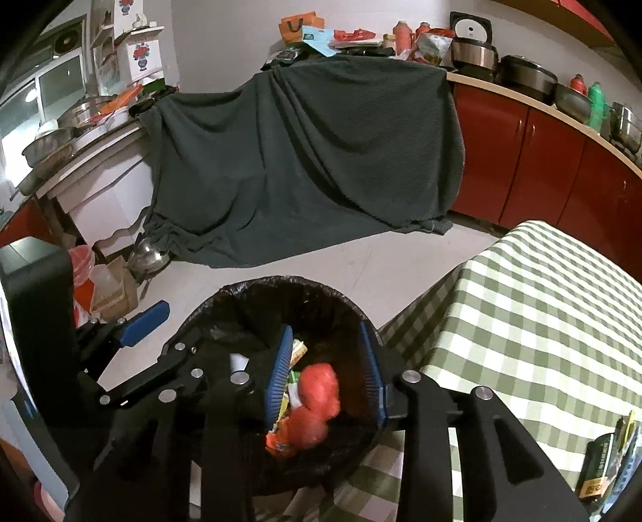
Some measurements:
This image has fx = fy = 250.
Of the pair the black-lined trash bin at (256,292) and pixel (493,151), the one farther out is pixel (493,151).
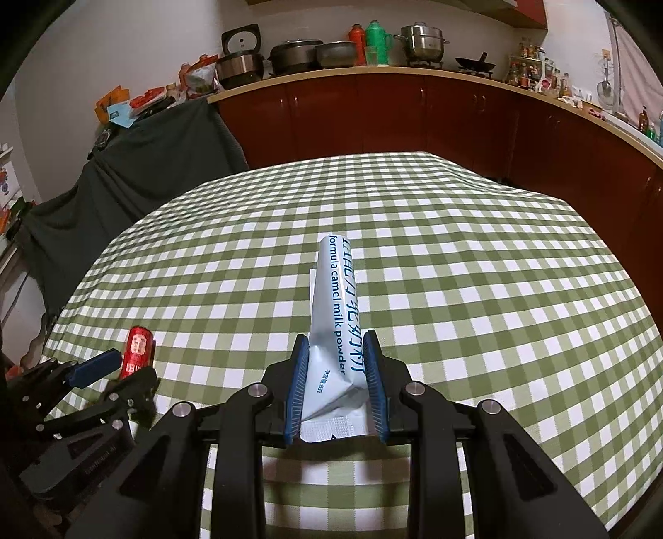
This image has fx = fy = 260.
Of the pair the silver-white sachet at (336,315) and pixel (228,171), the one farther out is pixel (228,171).
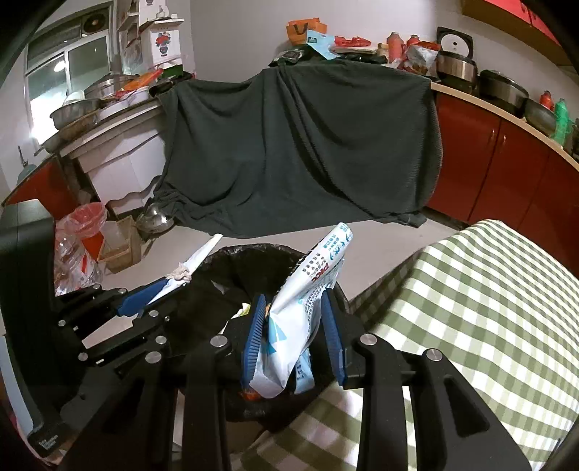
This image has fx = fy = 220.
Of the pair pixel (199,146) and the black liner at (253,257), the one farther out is pixel (199,146).
